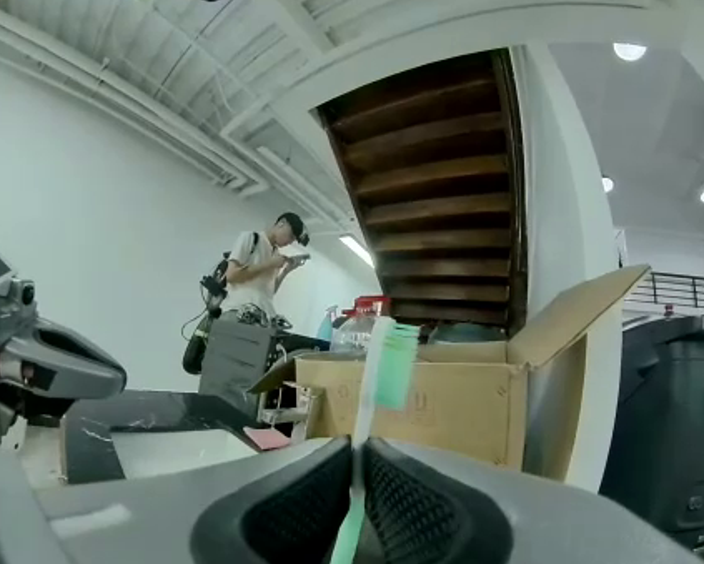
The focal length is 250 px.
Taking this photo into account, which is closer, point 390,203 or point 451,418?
point 451,418

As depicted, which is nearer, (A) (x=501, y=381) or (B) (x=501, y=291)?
(A) (x=501, y=381)

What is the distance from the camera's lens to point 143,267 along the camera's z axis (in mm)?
1828

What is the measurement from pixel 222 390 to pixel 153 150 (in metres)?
2.290

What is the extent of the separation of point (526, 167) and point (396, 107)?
1.020m

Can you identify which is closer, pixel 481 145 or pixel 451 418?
pixel 451 418

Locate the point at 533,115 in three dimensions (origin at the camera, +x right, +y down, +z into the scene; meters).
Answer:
(0.980, -0.957, 1.100)

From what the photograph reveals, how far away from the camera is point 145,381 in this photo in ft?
5.628

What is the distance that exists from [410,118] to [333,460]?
1892 millimetres

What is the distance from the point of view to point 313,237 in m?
3.330

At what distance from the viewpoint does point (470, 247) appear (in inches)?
70.23

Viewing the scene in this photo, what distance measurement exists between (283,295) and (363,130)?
6.262 ft

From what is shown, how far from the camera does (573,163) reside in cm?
59.0

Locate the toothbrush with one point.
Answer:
(363,433)

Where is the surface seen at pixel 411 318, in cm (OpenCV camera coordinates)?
(59.8, 35.9, 244.0)

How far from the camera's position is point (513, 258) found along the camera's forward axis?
1.649m

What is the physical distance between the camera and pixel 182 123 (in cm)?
168.8

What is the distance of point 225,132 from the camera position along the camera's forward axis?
173.6 centimetres
